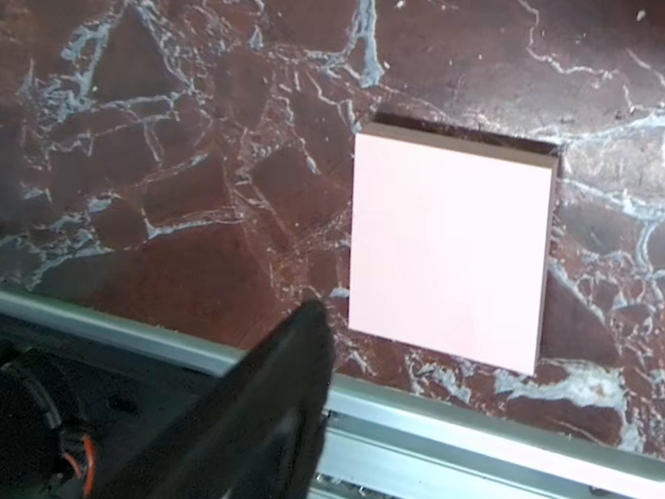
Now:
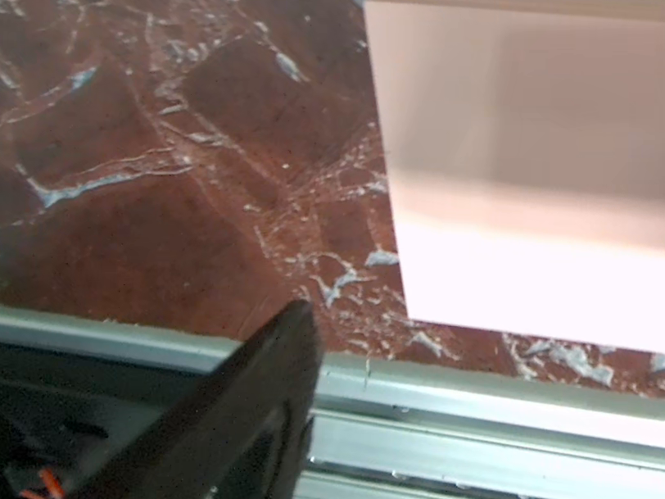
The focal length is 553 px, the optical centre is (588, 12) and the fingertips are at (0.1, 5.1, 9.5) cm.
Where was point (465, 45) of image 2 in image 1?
[401, 162]
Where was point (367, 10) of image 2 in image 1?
[357, 138]
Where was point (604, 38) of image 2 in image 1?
[468, 165]
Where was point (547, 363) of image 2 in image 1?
[430, 382]
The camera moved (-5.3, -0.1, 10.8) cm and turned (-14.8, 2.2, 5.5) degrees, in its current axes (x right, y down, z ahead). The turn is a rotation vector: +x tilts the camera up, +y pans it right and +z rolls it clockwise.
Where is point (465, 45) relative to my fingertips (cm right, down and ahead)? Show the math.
Same point in image 1: (401, 162)
Lens distortion: small, but non-square pixels can throw off triangulation
Estimated depth ≈ 10.2 cm
Right of the camera = (x − centre x) × depth ÷ focal length = (465 − 588) × 10.2 ÷ 553 = -2.3 cm
Down from the camera = (y − centre y) × depth ÷ focal length = (45 − 12) × 10.2 ÷ 553 = 0.6 cm
From the fingertips = (right, down, depth) − fingertips = (-2.3, 0.6, 10.2) − (0.1, 5.1, 9.5) = (-2.4, -4.5, 0.7) cm
Would closing now pinch that exact spot? no
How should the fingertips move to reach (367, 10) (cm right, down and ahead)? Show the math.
Same point in image 1: (357, 138)
Lens distortion: small, but non-square pixels can throw off triangulation
Estimated depth ≈ 10.2 cm
Right of the camera = (x − centre x) × depth ÷ focal length = (367 − 588) × 10.2 ÷ 553 = -4.1 cm
Down from the camera = (y − centre y) × depth ÷ focal length = (10 − 12) × 10.2 ÷ 553 = 0.0 cm
From the fingertips = (right, down, depth) − fingertips = (-4.1, 0.0, 10.2) − (0.1, 5.1, 9.5) = (-4.2, -5.1, 0.7) cm
Would closing now pinch that exact spot? no
